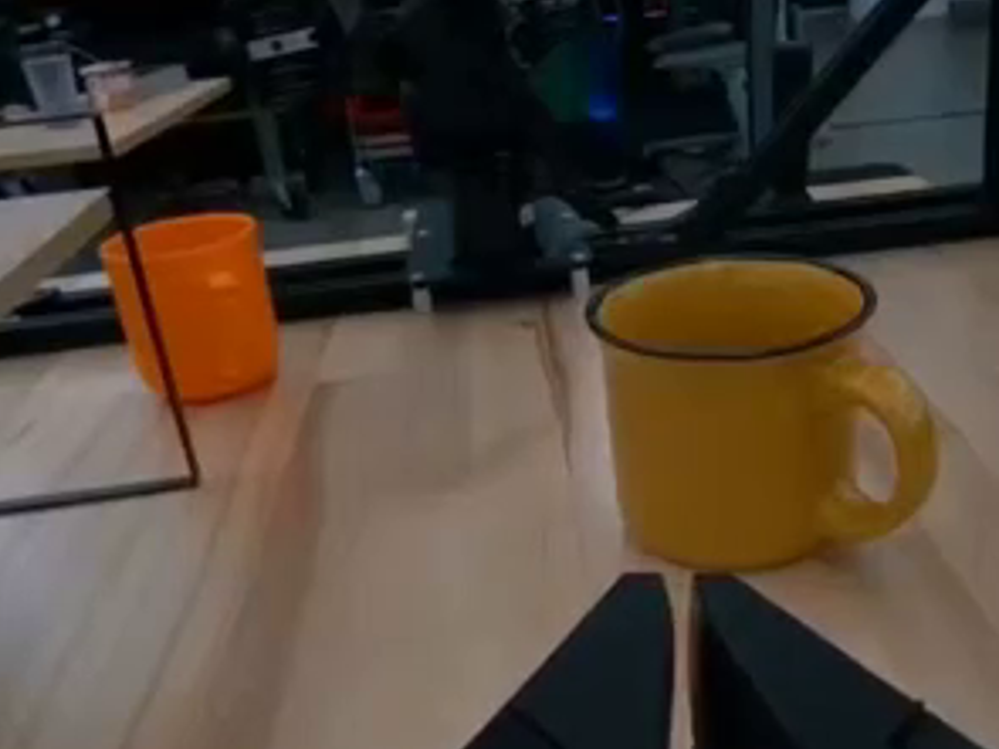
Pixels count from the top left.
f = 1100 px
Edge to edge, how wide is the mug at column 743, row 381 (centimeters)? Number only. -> 11.2
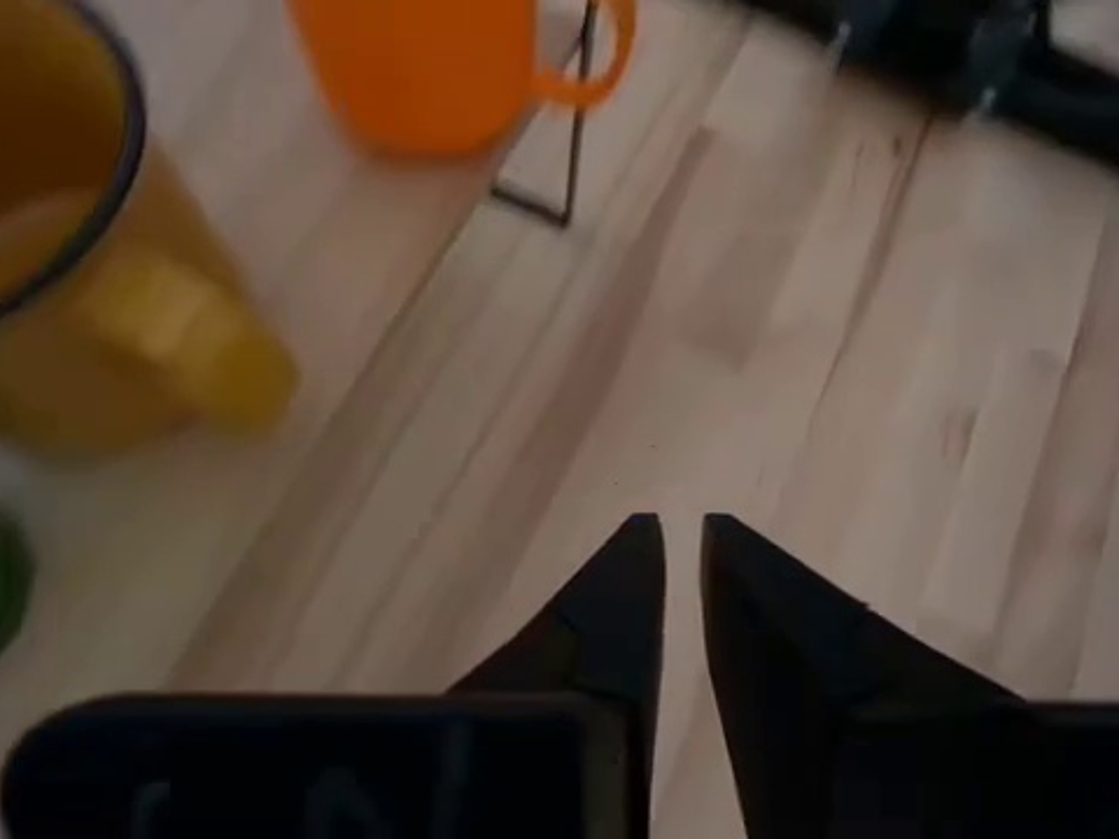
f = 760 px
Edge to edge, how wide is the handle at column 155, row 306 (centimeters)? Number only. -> 2.7
